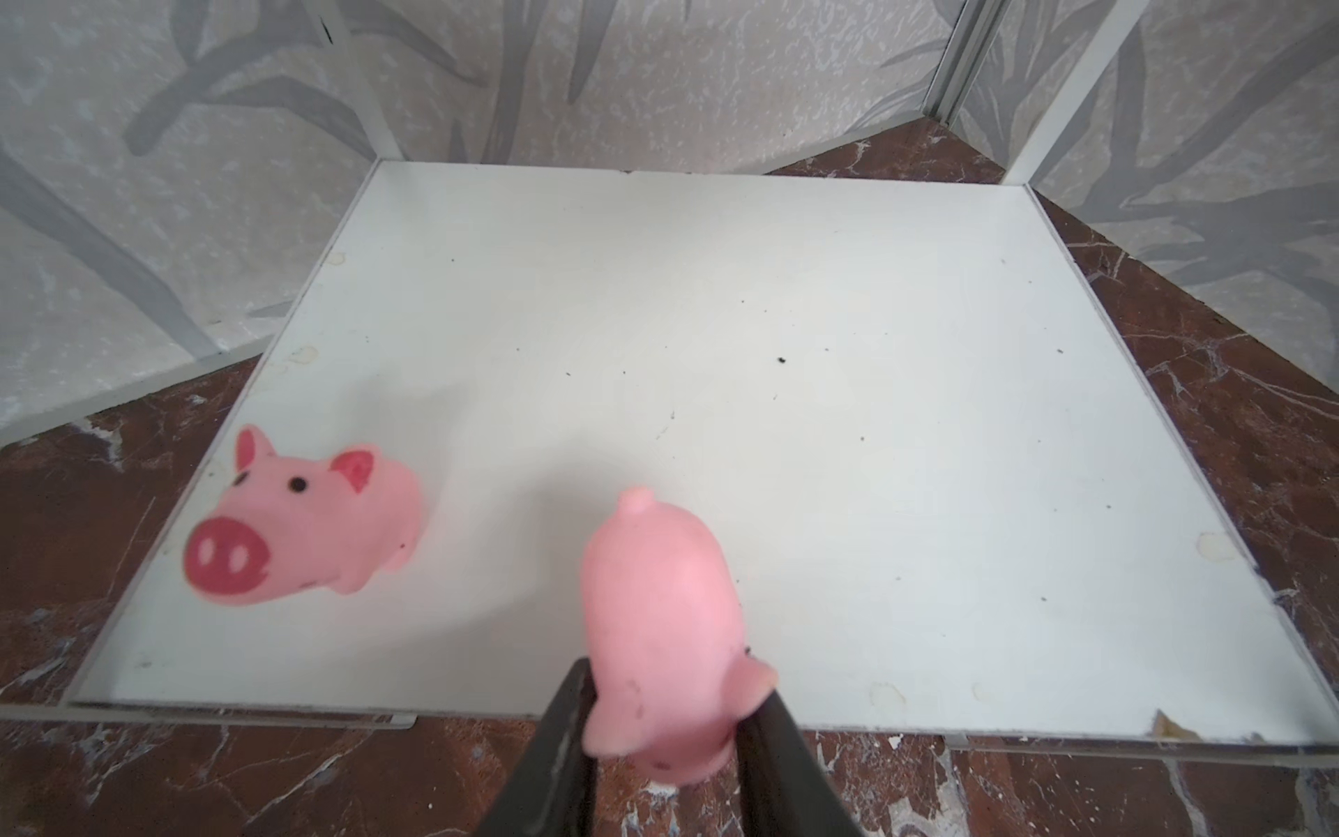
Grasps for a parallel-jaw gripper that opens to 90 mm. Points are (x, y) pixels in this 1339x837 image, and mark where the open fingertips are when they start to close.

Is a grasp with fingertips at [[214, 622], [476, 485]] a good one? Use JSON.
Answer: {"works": true}

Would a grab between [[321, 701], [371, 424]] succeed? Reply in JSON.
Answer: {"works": true}

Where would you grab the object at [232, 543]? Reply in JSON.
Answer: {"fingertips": [[244, 678], [438, 439]]}

